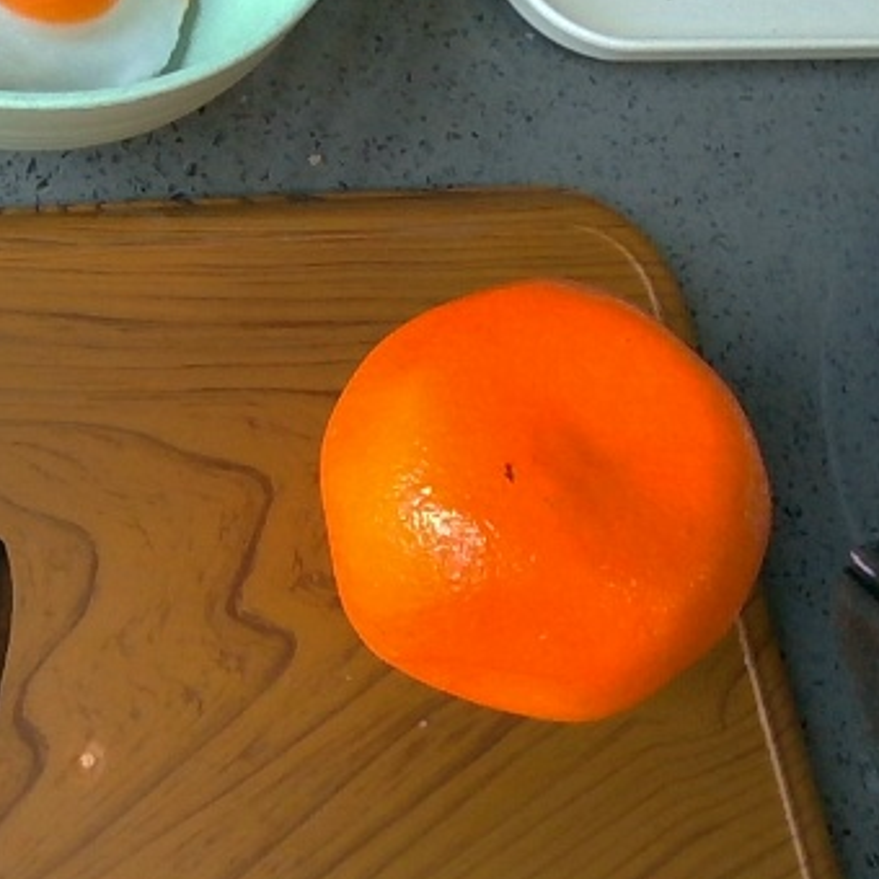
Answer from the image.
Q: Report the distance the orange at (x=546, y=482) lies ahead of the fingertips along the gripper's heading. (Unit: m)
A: 0.04 m
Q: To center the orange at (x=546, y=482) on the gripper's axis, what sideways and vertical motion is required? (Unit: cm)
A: Right: 2 cm / down: 2 cm
